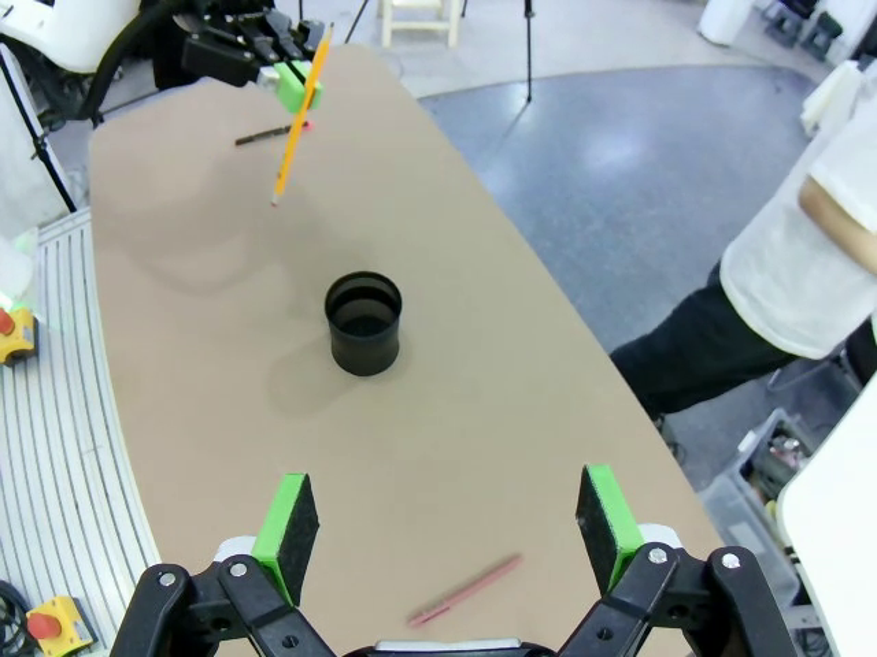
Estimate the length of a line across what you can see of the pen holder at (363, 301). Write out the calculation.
Actual span ≈ 12.2 cm
Opposite edges: (363, 271), (363, 375)
Span in pixels = 375 − 271 = 104 px
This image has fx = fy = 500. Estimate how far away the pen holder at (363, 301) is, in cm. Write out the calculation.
Depth = focal length × actual span / span in pixels = 500 × 12.2 / 104 = 58.7 cm
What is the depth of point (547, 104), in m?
2.424
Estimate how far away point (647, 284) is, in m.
1.916
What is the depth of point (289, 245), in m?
0.660
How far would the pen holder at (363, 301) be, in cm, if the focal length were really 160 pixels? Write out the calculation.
Depth = focal length × actual span / span in pixels = 160 × 12.2 / 104 = 18.8 cm
